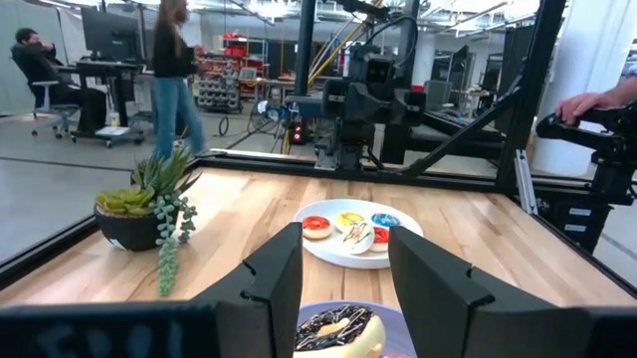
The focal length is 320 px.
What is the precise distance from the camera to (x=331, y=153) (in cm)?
76.8

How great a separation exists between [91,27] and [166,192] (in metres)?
4.096

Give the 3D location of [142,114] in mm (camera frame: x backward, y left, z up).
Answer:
(-3933, 2194, 835)

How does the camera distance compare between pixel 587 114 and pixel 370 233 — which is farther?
pixel 587 114

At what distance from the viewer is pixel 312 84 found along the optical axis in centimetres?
116.4

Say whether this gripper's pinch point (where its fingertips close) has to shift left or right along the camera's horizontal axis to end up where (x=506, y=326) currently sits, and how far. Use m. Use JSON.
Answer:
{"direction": "right", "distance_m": 0.020}

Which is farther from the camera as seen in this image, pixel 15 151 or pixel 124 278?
pixel 15 151

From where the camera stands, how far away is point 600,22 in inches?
108.02

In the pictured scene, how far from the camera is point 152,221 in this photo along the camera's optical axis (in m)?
0.410

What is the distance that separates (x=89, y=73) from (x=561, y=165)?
15.816 ft

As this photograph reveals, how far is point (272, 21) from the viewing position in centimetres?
429.0

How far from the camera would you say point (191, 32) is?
4332 millimetres

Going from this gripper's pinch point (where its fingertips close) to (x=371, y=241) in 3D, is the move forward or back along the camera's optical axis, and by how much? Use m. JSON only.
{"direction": "forward", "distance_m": 0.345}

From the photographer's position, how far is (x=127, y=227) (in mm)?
400

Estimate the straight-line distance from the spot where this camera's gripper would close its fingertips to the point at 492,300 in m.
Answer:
0.054

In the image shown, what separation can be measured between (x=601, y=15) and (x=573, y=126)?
3.021 meters

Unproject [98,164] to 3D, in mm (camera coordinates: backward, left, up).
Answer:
(-2988, 2090, 170)

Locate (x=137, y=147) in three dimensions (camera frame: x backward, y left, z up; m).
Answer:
(-3.552, 2.036, 0.389)

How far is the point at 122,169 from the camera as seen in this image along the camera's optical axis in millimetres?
2948

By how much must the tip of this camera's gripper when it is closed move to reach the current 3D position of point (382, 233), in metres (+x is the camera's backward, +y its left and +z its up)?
(-0.366, -0.080, -0.055)

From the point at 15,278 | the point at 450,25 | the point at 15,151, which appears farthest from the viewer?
the point at 450,25

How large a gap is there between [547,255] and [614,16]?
11.197ft

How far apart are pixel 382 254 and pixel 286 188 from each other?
29.5 cm

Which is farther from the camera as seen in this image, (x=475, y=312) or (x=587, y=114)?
(x=587, y=114)

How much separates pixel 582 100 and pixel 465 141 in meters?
0.266

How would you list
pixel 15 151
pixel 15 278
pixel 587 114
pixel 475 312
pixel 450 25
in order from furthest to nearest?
pixel 450 25, pixel 15 151, pixel 587 114, pixel 15 278, pixel 475 312

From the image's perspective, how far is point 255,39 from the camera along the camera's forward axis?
14.264 feet
